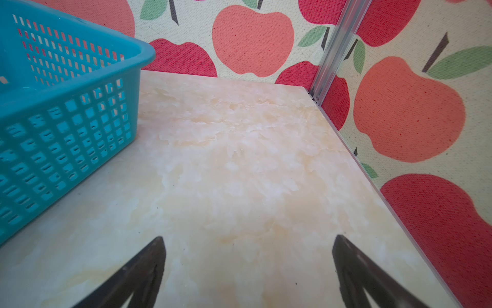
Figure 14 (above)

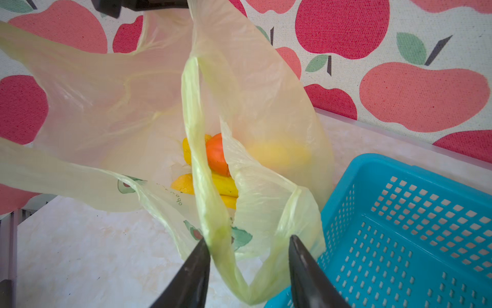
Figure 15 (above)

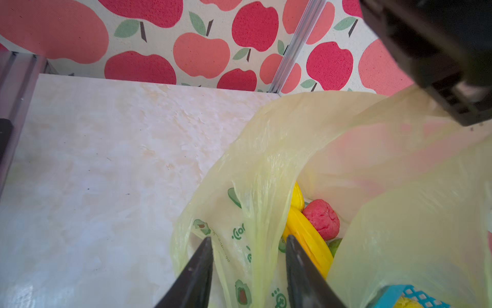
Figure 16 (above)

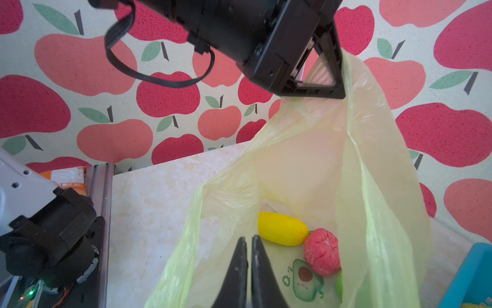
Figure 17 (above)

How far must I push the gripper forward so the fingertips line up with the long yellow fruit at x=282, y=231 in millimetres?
Approx. 174 millimeters.
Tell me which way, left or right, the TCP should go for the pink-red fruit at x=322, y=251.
Right.
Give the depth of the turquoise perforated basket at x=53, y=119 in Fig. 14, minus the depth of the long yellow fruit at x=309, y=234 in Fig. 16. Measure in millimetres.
-163 millimeters.
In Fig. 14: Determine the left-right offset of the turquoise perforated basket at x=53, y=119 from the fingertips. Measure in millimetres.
Left 144 millimeters.
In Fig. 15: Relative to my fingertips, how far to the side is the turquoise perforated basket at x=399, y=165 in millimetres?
Right 202 millimeters.
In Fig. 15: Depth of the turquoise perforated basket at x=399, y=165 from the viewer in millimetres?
Approx. 228 millimeters.
